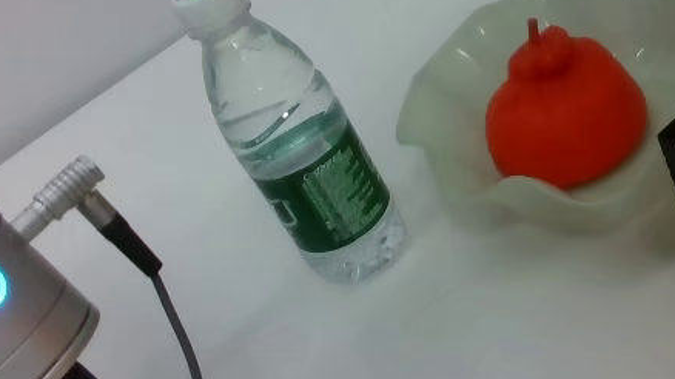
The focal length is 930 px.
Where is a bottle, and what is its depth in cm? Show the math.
Pixel: (295, 151)
Edges: (236, 156), (336, 96)
Size in pixels = sqrt((336 - 236)**2 + (156 - 96)**2) = 117 px
Actual size ~ 5.8 cm
Distance = focal length * actual size / size in pixels = 930 * 5.8 / 117 = 46.1 cm
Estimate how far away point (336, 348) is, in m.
0.468
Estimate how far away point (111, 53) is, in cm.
89.7
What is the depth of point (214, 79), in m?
0.449
